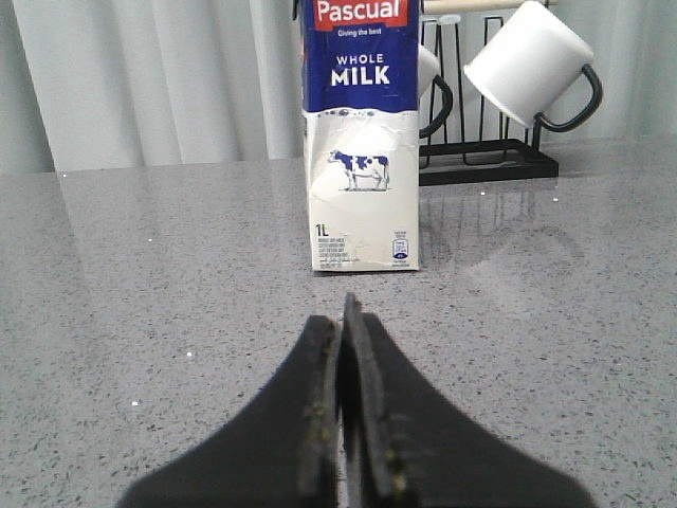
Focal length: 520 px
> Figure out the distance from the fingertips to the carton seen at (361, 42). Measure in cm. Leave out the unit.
24.0
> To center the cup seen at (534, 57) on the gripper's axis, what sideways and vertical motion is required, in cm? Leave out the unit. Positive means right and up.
(+18.4, +5.4)
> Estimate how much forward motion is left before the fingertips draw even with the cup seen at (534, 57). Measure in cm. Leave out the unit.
40.5
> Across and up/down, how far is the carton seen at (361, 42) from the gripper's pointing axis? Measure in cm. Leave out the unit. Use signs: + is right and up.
(+1.7, +6.9)
